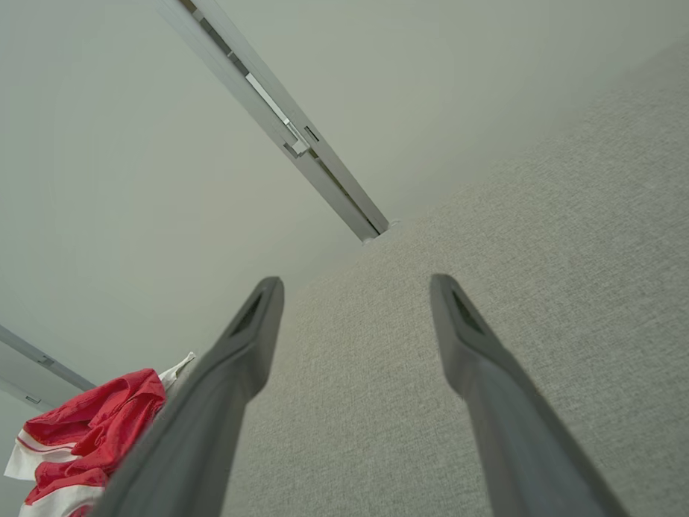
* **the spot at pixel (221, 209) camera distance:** 0.783 m
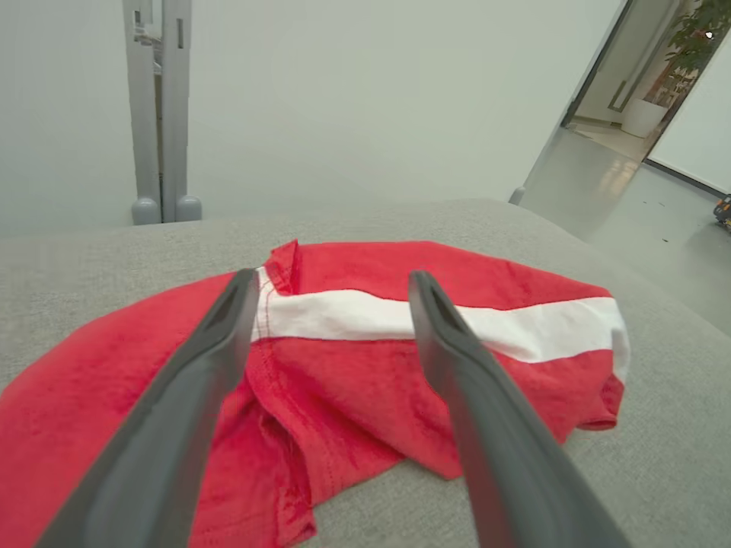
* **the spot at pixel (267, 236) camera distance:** 0.342 m
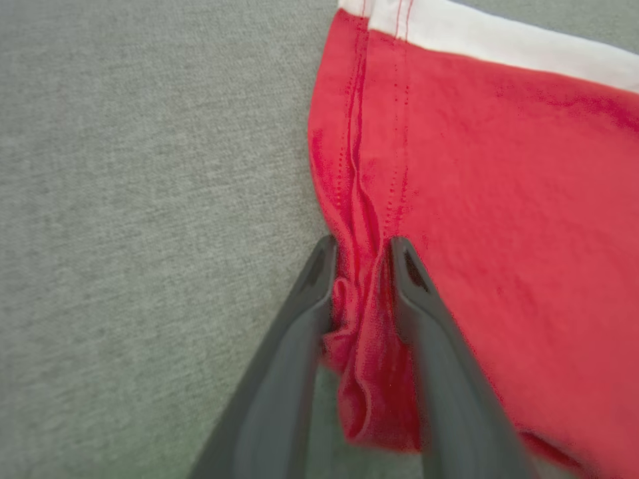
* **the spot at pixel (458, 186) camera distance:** 0.106 m
